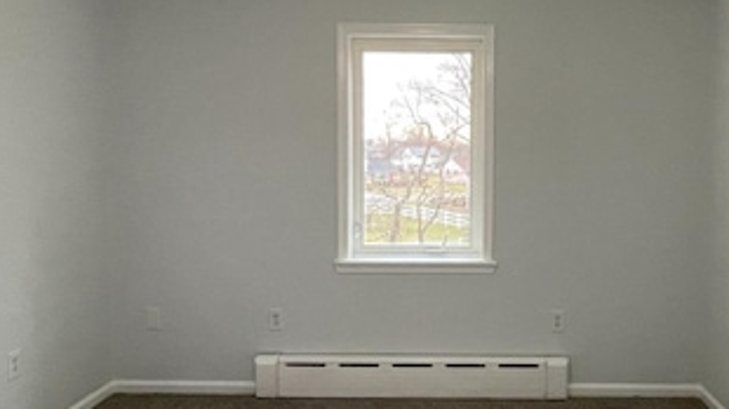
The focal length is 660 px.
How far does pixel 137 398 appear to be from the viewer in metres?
3.96

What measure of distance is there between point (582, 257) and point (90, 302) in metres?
2.71

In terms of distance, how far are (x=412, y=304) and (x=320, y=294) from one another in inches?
20.6

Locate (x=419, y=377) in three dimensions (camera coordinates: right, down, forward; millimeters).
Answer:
(333, 970, 3718)

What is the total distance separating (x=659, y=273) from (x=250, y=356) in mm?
2368

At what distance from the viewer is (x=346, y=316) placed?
3.84m

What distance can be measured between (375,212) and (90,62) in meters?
1.72

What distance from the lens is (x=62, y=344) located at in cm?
367

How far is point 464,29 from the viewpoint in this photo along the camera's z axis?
3.63 m

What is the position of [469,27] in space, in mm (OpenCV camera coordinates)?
(601, -993, 3623)

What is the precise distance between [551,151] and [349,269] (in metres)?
1.32

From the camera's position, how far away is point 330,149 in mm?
3780

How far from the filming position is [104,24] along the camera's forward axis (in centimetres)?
393

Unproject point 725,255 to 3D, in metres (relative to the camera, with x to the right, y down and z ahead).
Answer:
(1.89, 0.27, 3.19)

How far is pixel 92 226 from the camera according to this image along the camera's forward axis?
12.8 feet

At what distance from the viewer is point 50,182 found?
3.53 meters

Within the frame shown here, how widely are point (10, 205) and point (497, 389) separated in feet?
8.32

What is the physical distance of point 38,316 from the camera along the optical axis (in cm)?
347
